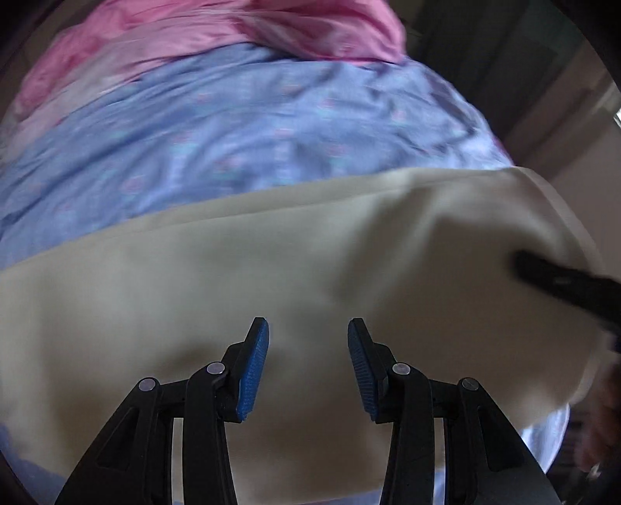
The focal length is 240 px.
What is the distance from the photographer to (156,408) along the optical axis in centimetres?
5.6

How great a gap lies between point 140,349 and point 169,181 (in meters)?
0.144

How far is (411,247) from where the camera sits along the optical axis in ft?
0.571

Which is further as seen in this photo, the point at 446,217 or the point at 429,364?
the point at 446,217

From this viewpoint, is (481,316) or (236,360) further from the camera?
(481,316)

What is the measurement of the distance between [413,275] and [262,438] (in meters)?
0.155

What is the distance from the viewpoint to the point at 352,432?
12.3cm

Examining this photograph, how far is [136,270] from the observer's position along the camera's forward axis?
0.513ft

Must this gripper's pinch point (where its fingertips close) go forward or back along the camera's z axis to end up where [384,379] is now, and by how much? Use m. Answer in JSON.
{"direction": "back", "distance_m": 0.057}

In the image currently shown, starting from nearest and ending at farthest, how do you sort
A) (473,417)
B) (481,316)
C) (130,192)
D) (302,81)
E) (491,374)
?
(473,417), (491,374), (481,316), (130,192), (302,81)

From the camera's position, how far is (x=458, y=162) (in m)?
0.224

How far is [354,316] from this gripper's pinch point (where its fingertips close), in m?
0.040

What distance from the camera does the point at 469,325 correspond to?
148mm

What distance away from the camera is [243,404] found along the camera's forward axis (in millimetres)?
69

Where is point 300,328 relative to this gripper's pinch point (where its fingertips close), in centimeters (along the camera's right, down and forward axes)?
(-0.4, 0.6, 2.1)

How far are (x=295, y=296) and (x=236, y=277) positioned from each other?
4.3 cm

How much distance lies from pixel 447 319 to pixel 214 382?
15.8 cm

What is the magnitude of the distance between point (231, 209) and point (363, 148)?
0.473 feet

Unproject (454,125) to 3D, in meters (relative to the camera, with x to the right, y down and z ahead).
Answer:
(0.225, -0.212, 0.269)

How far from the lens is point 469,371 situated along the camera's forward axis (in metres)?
0.131

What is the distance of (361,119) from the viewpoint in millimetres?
242

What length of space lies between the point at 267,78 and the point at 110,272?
26.9cm

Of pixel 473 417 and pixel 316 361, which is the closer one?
pixel 473 417

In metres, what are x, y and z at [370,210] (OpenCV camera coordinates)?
(0.051, -0.044, 0.188)

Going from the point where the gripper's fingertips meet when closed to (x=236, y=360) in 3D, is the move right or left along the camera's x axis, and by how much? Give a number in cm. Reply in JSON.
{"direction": "left", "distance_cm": 2.7}

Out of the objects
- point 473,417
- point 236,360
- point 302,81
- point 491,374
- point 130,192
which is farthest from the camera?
point 302,81

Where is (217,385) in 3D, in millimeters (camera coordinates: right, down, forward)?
(-31, 42, 71)
